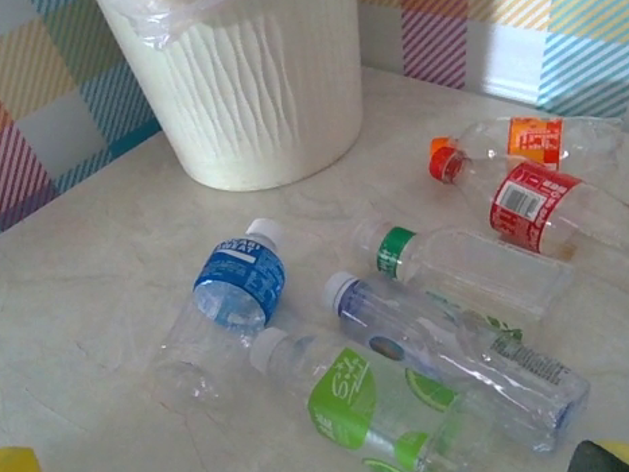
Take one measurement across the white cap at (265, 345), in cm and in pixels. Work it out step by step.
Physical size ~ 3.0 cm
Endpoints: (254, 366), (276, 327)
Apparent size = sqrt((276 - 254)**2 + (366 - 327)**2) = 45 px
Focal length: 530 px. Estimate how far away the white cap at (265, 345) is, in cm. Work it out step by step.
Depth = focal length * physical size / apparent size = 530 * 3.0 / 45 = 35.3 cm
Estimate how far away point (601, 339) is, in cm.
36.2
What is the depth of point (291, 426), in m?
0.36
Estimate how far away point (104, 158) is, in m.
0.72
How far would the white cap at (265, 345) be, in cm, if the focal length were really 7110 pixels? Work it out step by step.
Depth = focal length * physical size / apparent size = 7110 * 3.0 / 45 = 474.0 cm
